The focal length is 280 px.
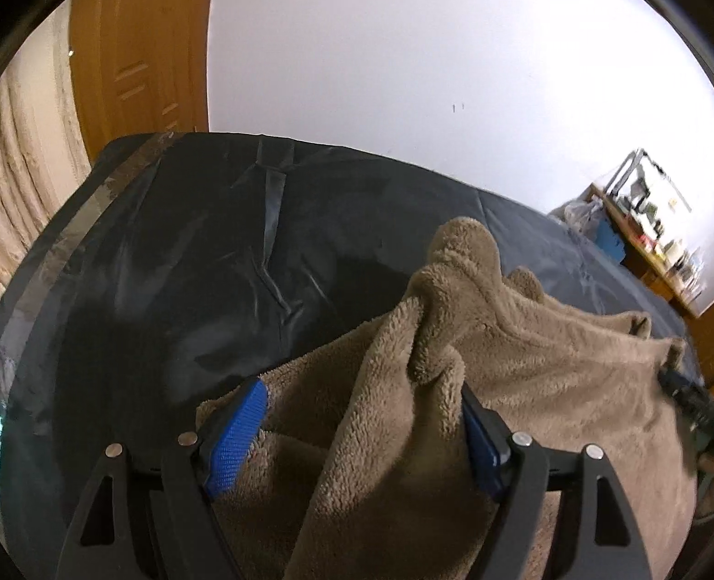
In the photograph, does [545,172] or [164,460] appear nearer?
[164,460]

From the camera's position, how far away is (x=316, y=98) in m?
1.145

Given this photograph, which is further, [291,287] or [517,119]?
[517,119]

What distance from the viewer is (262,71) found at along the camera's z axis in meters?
1.020

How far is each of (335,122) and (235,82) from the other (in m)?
0.619

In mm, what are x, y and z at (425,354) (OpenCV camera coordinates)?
(25, 23, 95)

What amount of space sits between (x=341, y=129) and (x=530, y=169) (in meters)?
1.064

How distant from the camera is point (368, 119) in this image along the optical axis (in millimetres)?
1215

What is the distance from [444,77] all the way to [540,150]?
25.44 inches

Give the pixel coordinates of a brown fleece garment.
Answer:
(519,360)

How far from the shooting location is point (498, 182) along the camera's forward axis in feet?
4.399

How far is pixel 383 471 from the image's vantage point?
7.4 centimetres

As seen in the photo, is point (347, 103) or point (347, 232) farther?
point (347, 103)

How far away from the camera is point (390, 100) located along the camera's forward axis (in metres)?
1.107

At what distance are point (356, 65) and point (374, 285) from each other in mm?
1328

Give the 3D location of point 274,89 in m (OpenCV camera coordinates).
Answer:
(-0.418, -1.047, 1.105)

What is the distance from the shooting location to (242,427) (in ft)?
0.255

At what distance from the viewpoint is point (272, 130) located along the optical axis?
1306mm
